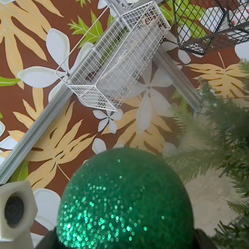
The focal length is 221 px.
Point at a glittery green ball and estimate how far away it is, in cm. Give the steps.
Location: (125, 224)
Opposite edges: (61, 245), (192, 210)
Apparent size = √((192 − 61)² + (245 − 210)²) = 136 px
Physical size ≈ 5.2 cm
Distance = focal length × physical size / apparent size = 221 × 5.2 / 136 = 8.5 cm
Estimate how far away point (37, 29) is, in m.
0.571
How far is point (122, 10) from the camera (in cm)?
65.9
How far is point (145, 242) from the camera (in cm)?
7.7
